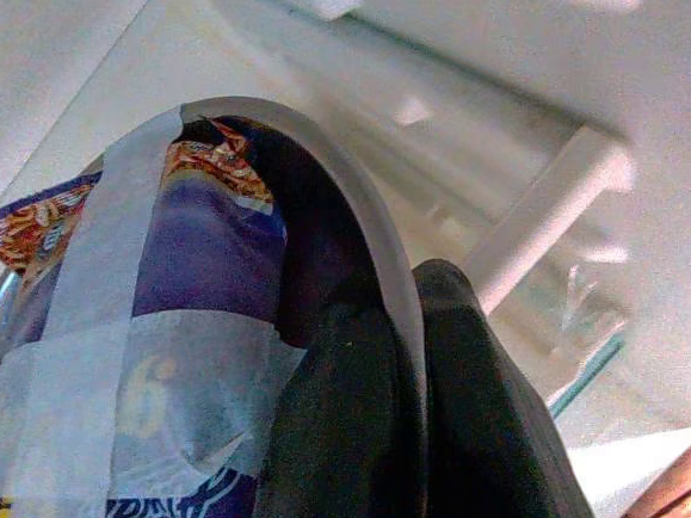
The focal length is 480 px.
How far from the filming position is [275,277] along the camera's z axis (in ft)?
0.35

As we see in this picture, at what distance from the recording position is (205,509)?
7.9 centimetres

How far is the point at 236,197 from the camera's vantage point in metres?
0.11

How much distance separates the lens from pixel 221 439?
83 mm

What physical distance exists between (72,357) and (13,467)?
24 mm

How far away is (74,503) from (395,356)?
6.5 centimetres

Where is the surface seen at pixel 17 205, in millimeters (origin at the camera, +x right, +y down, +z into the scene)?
(-93, -15, 137)

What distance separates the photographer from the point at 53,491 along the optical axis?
0.09m

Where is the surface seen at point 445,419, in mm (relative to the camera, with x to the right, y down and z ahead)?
(13, 21, 61)

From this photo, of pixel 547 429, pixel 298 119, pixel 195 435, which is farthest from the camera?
pixel 298 119

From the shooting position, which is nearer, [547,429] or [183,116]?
[547,429]

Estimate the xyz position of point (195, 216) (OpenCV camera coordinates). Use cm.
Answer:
(-3.2, -0.9, 10.4)

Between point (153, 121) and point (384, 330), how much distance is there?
0.09 metres

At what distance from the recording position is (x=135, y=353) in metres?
0.09

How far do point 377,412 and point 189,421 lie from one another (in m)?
0.04

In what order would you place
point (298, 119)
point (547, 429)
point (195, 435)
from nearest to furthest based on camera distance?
point (547, 429) < point (195, 435) < point (298, 119)

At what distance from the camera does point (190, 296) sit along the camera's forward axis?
0.306 feet

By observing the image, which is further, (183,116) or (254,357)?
(183,116)

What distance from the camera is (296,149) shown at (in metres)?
0.11

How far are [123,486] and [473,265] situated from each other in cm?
8.3

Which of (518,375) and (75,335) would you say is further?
(75,335)

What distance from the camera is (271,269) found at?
4.23 inches
